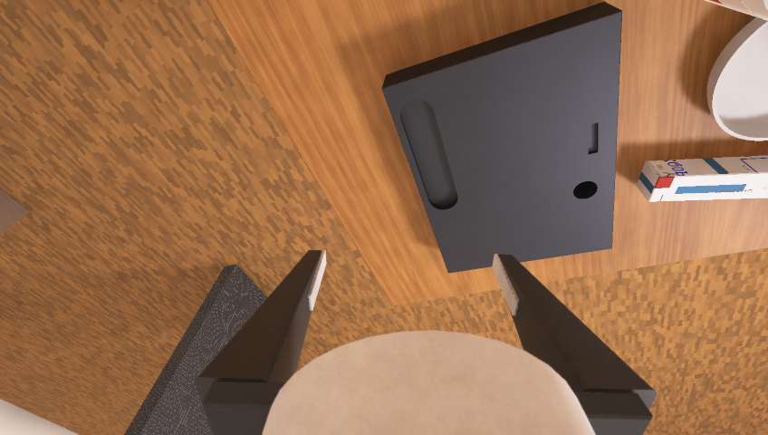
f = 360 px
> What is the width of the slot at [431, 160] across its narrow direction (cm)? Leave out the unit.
2.7
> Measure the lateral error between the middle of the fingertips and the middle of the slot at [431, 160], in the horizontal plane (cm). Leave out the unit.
6.2
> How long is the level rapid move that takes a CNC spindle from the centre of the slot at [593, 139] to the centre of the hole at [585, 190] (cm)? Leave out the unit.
5.0
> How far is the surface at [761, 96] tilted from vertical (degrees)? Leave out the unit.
90
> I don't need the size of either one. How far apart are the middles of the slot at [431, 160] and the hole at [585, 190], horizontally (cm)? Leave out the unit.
13.8
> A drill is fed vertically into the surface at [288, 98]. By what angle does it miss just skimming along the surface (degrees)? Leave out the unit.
90
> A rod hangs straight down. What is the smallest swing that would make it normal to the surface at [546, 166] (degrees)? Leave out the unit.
0
